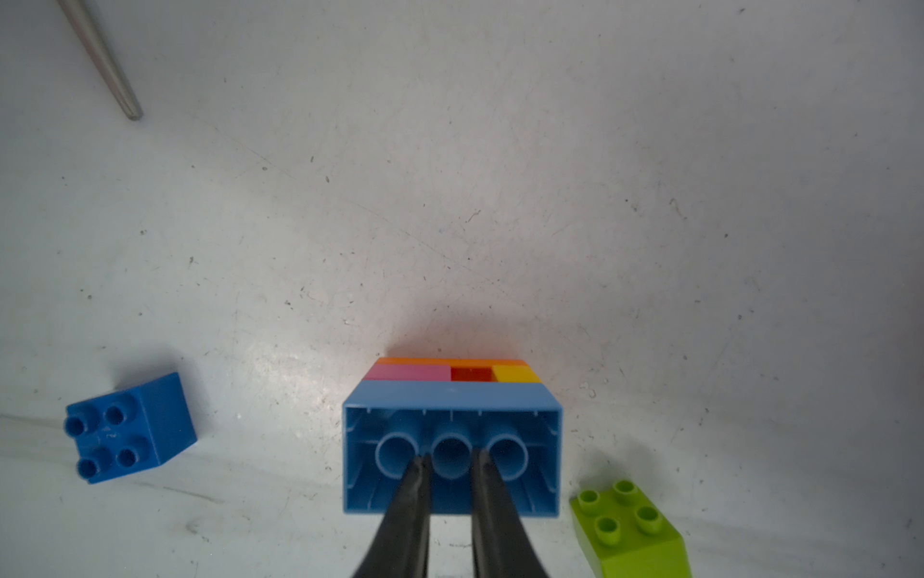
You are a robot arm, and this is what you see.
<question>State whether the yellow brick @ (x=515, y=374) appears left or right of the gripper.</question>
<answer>To center on the yellow brick @ (x=515, y=374), the arm must translate right.</answer>
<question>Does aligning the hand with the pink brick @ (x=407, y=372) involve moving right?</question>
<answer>No.</answer>
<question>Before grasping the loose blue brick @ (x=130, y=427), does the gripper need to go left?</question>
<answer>Yes.</answer>
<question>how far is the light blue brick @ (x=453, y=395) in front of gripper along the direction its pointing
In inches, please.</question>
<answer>Only counting the approach direction, the light blue brick @ (x=453, y=395) is forward of the fingertip plane by 0.7 in.</answer>
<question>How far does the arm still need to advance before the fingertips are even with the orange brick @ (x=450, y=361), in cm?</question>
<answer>Counting only the direction the gripper points, the orange brick @ (x=450, y=361) is ahead of the jaw tips by 4.7 cm.</answer>
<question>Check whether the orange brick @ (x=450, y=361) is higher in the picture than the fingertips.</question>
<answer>Yes.</answer>
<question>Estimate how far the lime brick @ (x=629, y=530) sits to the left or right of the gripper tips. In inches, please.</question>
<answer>The lateral move that lines the hand up with the lime brick @ (x=629, y=530) is 2.7 in right.</answer>
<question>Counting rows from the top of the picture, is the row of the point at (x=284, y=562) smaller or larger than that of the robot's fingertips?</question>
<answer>The row number is larger for the point at (x=284, y=562).</answer>
